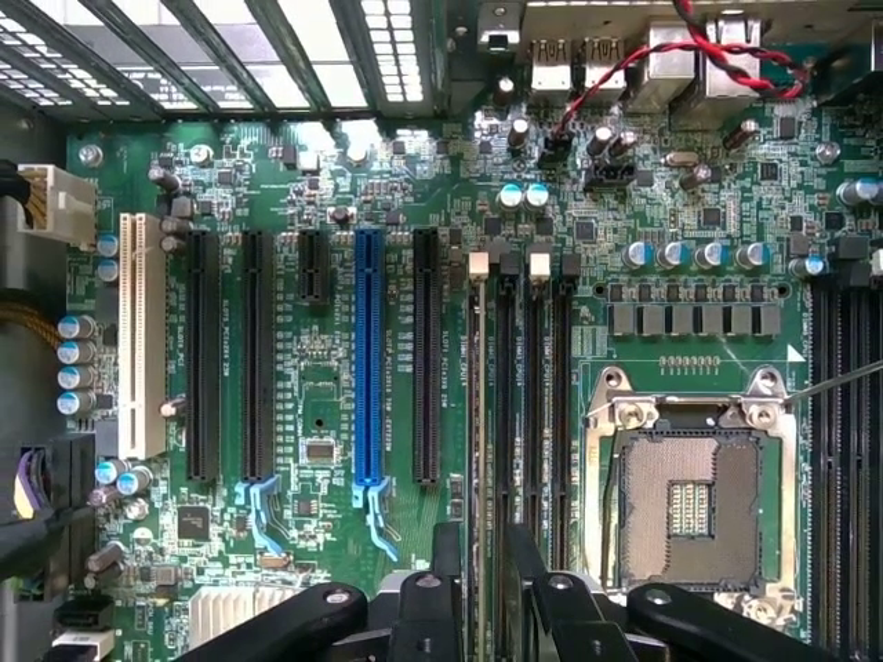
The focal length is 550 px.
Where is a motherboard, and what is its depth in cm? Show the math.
Position in the image: (373, 331)
Edges: (77, 382), (808, 376)
Apparent size = √((808 - 77)² + (382 - 376)²) = 731 px
True size ≈ 26.8 cm
Distance = focal length · true size / apparent size = 550 · 26.8 / 731 = 20.2 cm
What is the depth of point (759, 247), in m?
0.189
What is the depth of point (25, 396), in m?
0.190
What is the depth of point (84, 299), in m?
0.202
